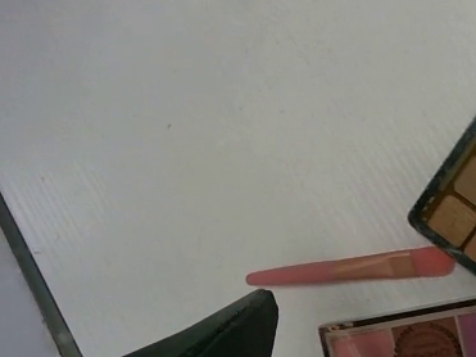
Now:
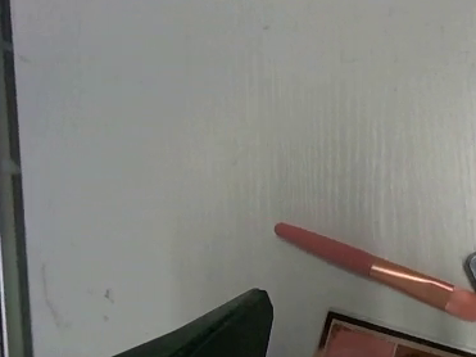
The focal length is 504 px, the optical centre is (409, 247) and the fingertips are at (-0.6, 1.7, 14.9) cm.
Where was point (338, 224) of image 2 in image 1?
[295, 250]
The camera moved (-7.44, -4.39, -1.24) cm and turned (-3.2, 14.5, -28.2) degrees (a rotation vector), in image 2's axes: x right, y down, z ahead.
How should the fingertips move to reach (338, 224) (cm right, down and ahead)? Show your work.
Match in image 1: (295, 250)
Lens distortion: small
With the camera's turn undone = (295, 250) rotated by (3.2, -14.5, 28.2) degrees = (175, 129)
Disparity in x = 175 - 338 = -163 px
Pixels from centre = 175 - 409 = -234 px
Depth = (focal length * move right - pixels from centre * move ahead) / disparity = (504 * (-7.44) - (-234) * (-1.24)) / (-163) = (-3749.76 - 290.16) / (-163) = -4039.92 / (-163) = 24.8 cm
Right of the camera = (x - centre x) * depth / focal length = (338 - 409) * 24.8 / 504 = -3.5 cm
Down from the camera = (y - centre y) * depth / focal length = (224 - 247) * 24.8 / 504 = -1.1 cm
From the fingertips = (right, down, depth) - fingertips = (-3.5, -1.1, 24.8) - (-0.6, 1.7, 14.9) = (-2.9, -2.8, 9.9) cm
Is that point where the fingertips would close? no
